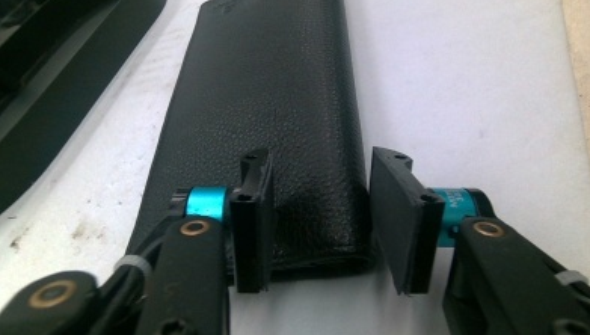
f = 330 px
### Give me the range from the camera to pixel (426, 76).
Depth: 0.138 m.

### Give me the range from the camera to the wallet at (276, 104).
Depth: 0.137 m.

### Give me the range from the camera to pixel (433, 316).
Depth: 0.091 m.

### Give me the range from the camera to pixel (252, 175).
Depth: 0.083 m.

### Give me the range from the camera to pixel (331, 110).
Depth: 0.120 m.

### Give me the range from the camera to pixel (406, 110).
Depth: 0.133 m.

